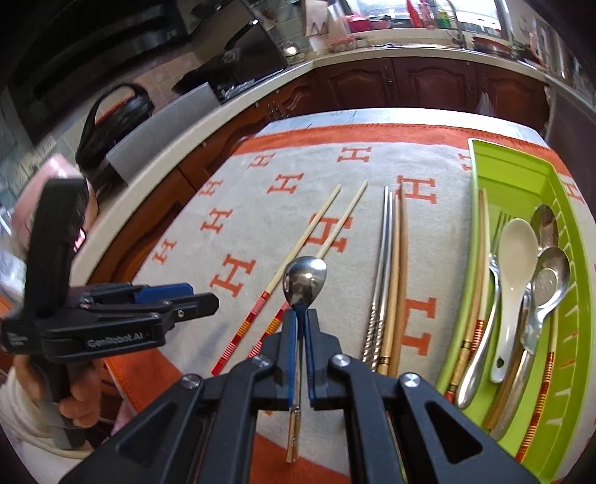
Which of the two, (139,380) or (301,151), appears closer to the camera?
(139,380)

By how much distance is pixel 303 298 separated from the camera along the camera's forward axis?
0.429 ft

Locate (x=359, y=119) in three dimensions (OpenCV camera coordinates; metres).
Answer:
(0.120, -0.271, 0.381)

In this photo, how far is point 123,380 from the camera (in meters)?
0.196

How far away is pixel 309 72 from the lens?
750mm

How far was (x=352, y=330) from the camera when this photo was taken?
159 mm

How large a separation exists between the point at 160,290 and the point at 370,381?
18.6cm

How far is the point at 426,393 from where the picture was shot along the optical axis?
0.056 metres

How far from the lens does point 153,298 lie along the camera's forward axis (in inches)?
6.71

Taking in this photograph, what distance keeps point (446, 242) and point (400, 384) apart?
0.154m

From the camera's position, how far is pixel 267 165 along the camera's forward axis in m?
0.364

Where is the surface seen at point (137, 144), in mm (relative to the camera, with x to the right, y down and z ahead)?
(-356, -248, 364)

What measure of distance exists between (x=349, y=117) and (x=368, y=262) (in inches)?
14.38

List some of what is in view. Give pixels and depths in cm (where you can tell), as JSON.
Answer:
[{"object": "small metal spoon", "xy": [304, 276], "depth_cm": 13.5}, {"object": "white spoon", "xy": [512, 268]}, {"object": "green tray", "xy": [510, 174]}]

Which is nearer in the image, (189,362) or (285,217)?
(189,362)

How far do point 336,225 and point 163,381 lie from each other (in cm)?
24.5

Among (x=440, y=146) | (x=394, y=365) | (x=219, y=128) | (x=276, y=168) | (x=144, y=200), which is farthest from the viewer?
(x=219, y=128)

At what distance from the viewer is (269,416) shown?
0.138m
